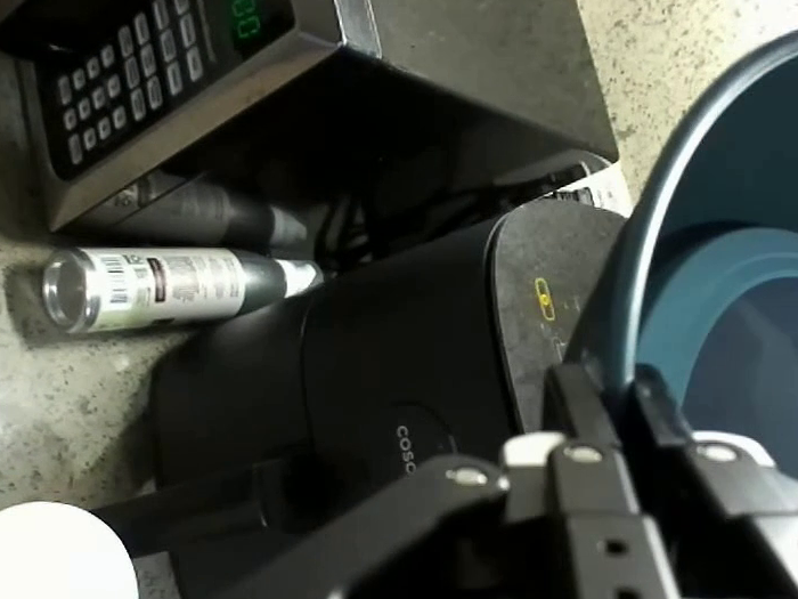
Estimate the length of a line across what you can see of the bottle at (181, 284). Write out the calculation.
True size ≈ 4.9 cm
Edges: (181, 249), (181, 322)
Apparent size = 322 - 249 = 73 px
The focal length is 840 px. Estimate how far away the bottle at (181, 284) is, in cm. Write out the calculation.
Depth = focal length · true size / apparent size = 840 · 4.9 / 73 = 56.4 cm
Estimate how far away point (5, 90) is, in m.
0.549
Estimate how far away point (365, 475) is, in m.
0.449
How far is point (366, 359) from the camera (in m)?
0.456
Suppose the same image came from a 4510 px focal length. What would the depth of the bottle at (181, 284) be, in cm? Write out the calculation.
Depth = focal length · true size / apparent size = 4510 · 4.9 / 73 = 302.7 cm
